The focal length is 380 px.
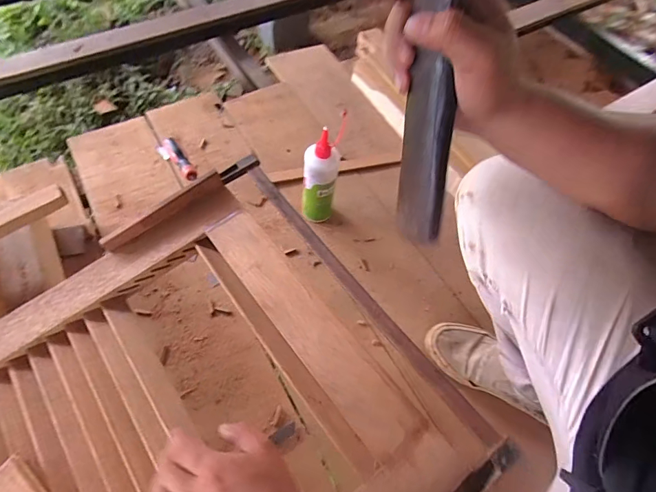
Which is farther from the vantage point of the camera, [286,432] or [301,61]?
[301,61]

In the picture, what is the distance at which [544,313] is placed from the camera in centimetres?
38.8

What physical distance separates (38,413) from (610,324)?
0.627 m

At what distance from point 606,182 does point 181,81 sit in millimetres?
2655

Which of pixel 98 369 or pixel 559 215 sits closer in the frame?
pixel 559 215

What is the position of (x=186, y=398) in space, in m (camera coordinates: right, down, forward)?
(-0.242, 0.260, 0.646)

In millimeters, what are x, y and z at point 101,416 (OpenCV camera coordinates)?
(-269, 203, 449)

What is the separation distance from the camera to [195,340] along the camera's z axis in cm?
69.9

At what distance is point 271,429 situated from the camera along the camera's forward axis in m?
0.636

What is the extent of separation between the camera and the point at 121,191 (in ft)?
2.829

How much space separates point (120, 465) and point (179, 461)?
0.121 m

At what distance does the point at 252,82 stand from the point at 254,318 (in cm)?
103.2

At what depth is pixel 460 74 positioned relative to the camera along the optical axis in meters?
0.256

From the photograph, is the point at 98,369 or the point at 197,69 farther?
the point at 197,69

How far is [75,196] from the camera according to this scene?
841mm

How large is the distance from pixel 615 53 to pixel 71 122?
2728 mm

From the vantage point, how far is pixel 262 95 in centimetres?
103.2

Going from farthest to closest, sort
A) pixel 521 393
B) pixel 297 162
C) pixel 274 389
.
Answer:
pixel 297 162, pixel 274 389, pixel 521 393

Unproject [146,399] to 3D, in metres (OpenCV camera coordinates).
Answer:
(-0.222, 0.187, 0.462)

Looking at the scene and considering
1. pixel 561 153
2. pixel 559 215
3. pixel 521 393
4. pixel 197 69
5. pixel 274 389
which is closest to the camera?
pixel 561 153

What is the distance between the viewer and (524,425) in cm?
65.6

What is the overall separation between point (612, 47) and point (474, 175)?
192.0cm

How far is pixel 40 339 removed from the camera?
49.0 cm
